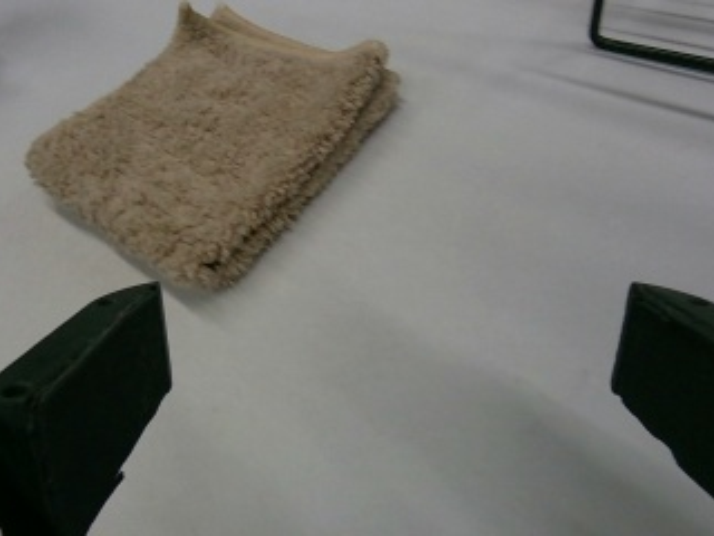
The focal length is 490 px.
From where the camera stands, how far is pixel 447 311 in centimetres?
15.2

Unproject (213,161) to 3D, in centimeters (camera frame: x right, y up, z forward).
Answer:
(-5.8, 4.3, 19.5)

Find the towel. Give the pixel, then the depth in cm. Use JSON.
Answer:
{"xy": [219, 139], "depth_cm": 20.1}

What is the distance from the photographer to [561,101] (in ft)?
0.641

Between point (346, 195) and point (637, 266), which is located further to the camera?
point (346, 195)

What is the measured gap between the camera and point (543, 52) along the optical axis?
0.216m

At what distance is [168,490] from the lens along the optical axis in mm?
137

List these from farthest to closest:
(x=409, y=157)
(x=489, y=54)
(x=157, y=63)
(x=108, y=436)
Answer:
1. (x=157, y=63)
2. (x=489, y=54)
3. (x=409, y=157)
4. (x=108, y=436)

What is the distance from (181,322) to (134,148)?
0.285 ft

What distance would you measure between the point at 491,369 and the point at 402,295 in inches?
1.44

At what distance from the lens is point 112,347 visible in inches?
2.88

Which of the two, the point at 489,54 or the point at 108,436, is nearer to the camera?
the point at 108,436

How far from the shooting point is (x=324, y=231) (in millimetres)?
182

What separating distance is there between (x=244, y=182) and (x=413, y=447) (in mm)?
113

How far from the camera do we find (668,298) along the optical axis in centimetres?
8.1

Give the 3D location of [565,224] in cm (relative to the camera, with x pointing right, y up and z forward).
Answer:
(6.9, 1.4, 16.2)

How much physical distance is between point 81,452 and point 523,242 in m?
0.137

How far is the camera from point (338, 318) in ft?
0.521
